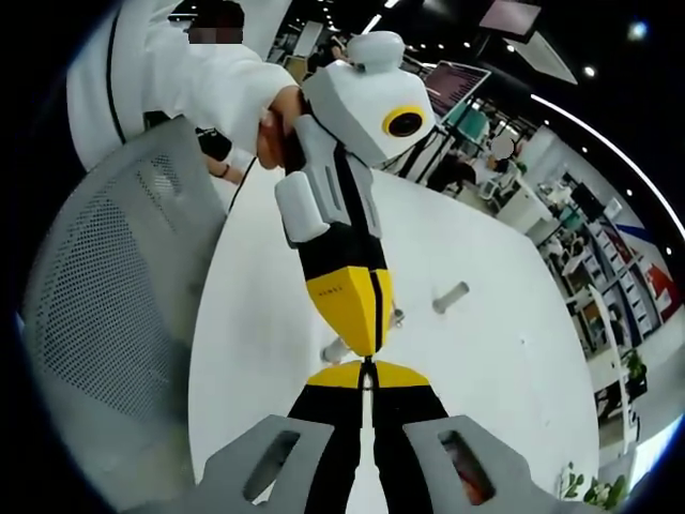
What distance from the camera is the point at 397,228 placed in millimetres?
431

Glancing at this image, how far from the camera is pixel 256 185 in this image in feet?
1.161

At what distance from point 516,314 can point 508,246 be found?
0.315 m

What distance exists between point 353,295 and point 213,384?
0.606 ft

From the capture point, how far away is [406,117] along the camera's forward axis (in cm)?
11.0

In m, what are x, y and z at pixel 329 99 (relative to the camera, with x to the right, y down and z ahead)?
(-0.014, -0.085, 0.096)

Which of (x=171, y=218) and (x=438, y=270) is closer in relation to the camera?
(x=171, y=218)

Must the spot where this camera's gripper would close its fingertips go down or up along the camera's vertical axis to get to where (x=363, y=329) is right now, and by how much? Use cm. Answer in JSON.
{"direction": "up", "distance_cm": 3.0}

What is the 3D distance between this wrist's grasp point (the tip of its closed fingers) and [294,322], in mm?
138

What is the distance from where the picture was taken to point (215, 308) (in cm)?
21.1

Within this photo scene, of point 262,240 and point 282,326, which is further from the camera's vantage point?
point 262,240

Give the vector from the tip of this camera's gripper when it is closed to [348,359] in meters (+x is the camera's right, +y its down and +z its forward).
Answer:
(-0.013, 0.049, 0.115)

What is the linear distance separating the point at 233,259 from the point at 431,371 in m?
0.297

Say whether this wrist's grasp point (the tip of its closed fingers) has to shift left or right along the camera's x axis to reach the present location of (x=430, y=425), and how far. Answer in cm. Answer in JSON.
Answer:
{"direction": "right", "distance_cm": 1.8}

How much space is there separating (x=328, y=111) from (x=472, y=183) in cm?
250.5

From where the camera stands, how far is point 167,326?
17.5 centimetres

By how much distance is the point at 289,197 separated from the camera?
9.8 cm

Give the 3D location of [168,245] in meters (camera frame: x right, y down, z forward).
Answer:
(-0.214, -0.018, 0.192)

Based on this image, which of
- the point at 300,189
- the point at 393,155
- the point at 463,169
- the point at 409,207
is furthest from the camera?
the point at 463,169

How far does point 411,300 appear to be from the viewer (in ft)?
1.085

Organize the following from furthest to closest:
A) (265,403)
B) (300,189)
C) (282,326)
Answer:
1. (282,326)
2. (265,403)
3. (300,189)

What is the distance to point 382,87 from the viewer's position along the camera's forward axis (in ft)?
0.311

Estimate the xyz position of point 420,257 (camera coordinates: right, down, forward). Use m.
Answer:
(0.116, -0.008, 0.403)

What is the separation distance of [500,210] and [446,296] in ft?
11.431

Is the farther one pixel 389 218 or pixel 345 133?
pixel 389 218

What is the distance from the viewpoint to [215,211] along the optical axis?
10.66 inches

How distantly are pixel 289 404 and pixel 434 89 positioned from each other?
0.892 m
